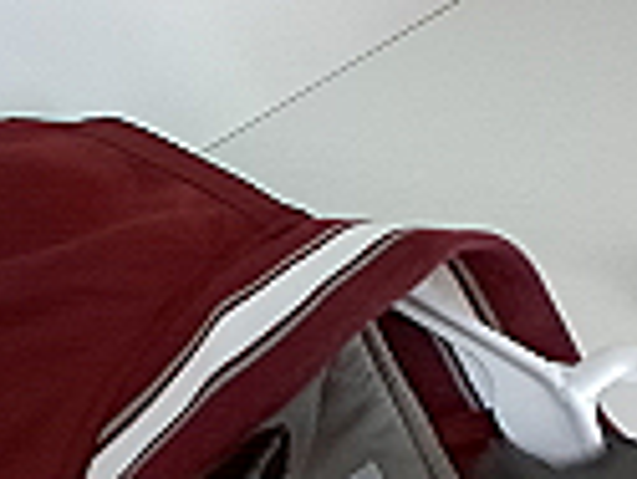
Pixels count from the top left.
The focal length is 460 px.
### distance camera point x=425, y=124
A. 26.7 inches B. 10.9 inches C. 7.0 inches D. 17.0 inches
B

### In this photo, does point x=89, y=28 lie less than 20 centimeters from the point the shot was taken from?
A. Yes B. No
B

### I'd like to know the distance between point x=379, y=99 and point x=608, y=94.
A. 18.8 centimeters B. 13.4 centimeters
B

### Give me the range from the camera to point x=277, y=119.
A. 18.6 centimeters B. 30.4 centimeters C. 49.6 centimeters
B

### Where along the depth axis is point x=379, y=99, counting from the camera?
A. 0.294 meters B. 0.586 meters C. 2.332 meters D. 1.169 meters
A

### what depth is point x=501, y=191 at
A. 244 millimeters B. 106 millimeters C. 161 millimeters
A

